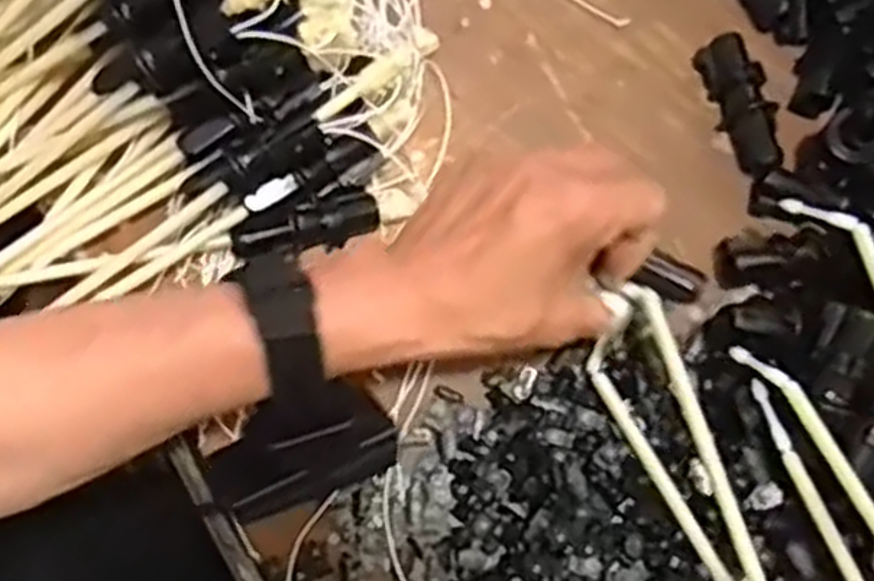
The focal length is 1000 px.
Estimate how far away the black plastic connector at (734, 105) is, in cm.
47.0
